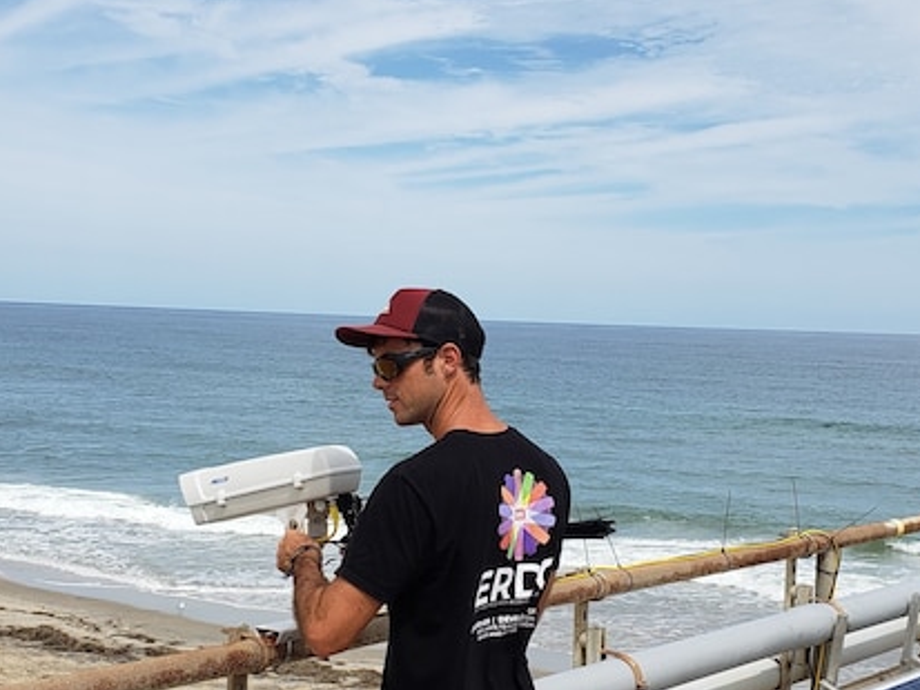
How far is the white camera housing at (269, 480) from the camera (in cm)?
282.6
